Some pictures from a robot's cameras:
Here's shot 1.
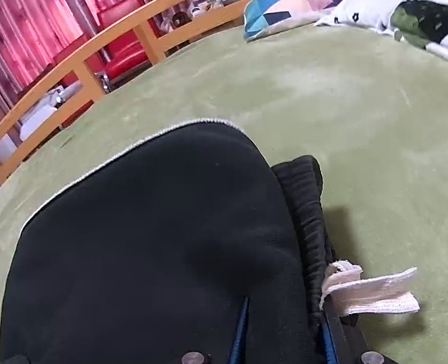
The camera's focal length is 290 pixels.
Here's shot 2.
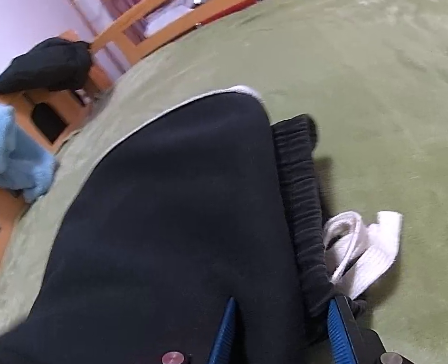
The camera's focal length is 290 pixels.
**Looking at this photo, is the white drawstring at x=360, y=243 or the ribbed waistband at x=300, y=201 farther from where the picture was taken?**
ribbed waistband

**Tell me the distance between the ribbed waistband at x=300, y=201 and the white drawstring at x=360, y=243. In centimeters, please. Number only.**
3.9

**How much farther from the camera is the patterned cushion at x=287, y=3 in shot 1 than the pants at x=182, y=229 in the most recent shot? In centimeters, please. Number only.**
57.8

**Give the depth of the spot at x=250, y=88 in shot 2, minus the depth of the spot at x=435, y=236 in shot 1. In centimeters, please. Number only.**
25.2

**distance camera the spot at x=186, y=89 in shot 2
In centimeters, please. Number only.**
57.4

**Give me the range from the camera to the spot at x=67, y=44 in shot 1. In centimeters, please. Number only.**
200.6

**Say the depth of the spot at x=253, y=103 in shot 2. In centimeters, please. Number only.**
20.9

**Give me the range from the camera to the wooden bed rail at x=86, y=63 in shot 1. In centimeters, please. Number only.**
97.9

